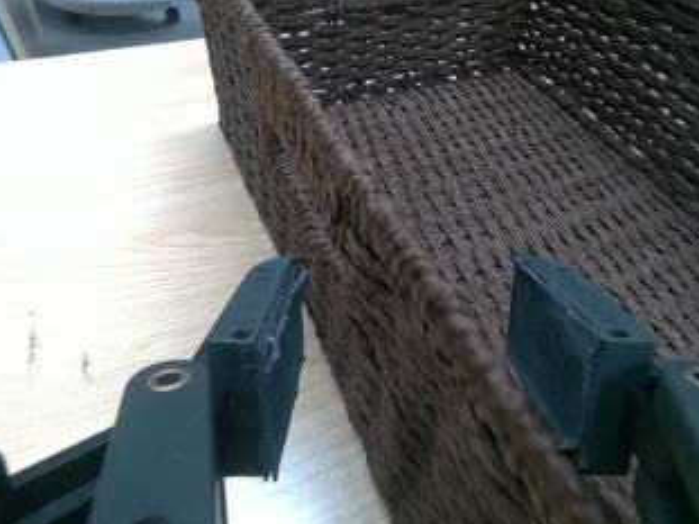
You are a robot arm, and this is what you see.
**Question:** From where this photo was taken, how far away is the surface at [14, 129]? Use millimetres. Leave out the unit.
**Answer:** 326

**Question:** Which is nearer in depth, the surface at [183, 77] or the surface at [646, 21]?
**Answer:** surface at [646, 21]

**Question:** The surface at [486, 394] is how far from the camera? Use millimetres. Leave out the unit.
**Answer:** 76

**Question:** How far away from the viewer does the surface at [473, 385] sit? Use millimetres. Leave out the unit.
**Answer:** 78

